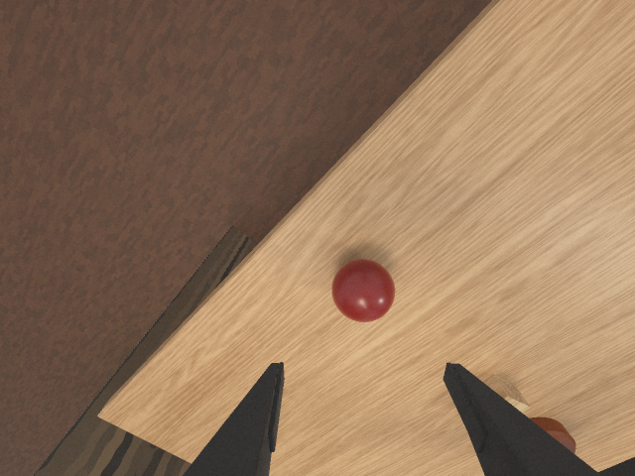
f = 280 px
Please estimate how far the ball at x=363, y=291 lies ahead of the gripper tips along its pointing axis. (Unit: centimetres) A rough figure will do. About 9 cm, forward only.
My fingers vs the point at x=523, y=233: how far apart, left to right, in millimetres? 167 mm to the right, approximately.
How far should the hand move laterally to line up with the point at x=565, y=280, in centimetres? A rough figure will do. 22 cm to the right.
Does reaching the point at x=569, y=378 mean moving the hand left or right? Right!
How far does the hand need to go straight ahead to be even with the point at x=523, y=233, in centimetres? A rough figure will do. 14 cm ahead.
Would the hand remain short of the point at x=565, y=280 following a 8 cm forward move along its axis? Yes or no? yes
